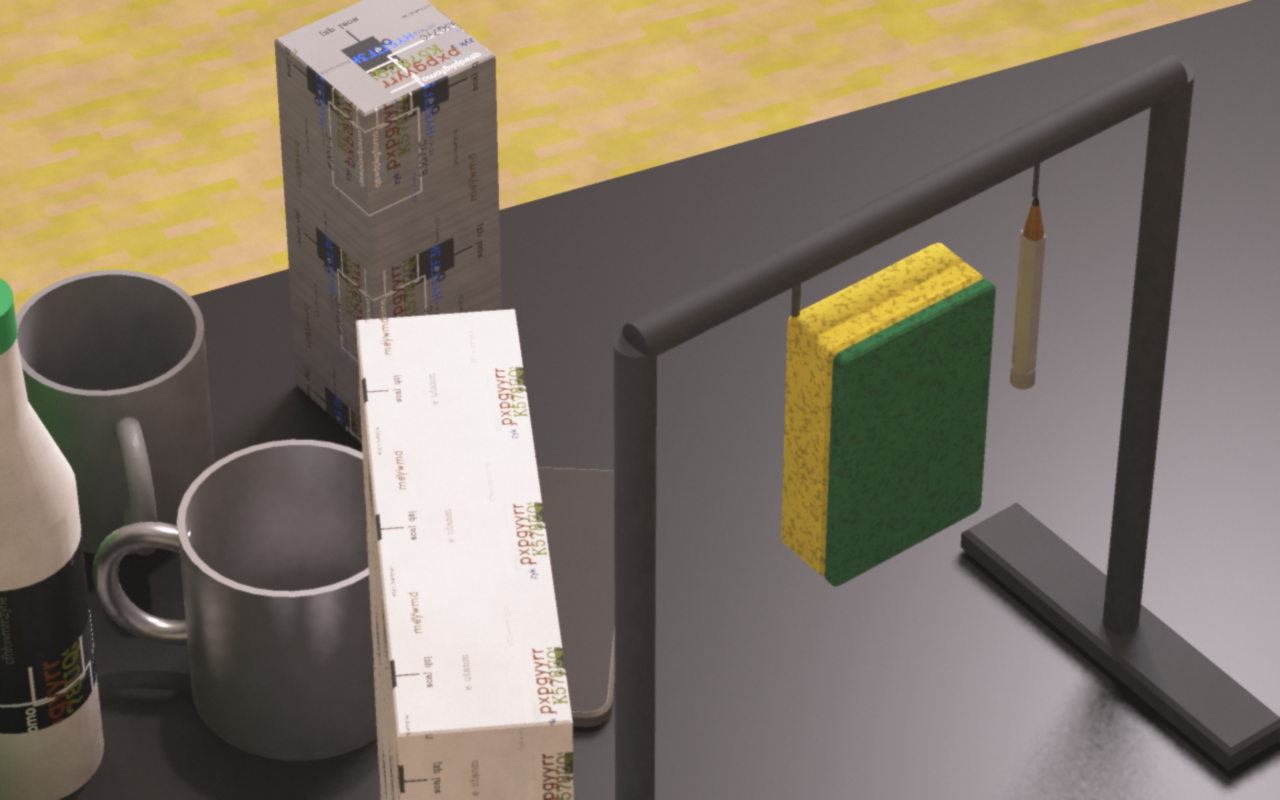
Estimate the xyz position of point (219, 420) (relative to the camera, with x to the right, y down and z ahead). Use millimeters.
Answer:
(-178, 9, 1960)

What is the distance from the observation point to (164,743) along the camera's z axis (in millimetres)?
1817

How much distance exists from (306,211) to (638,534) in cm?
34.4

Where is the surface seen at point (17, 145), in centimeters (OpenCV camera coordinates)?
(-46.3, -18.9, 345.4)

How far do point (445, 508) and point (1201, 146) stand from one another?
69.5 centimetres

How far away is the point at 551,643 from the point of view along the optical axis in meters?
1.454

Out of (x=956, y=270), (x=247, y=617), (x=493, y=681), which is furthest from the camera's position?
(x=247, y=617)

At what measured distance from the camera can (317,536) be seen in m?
1.848

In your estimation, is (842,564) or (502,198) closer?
(842,564)

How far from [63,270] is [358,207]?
1520 mm

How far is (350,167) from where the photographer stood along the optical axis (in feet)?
6.060

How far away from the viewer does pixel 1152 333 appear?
68.58 inches

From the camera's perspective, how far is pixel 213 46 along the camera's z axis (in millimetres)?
3546

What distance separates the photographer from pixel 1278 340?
6.560ft

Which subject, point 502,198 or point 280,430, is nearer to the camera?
point 280,430

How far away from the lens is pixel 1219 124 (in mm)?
2113

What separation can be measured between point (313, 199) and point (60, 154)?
159.0 centimetres
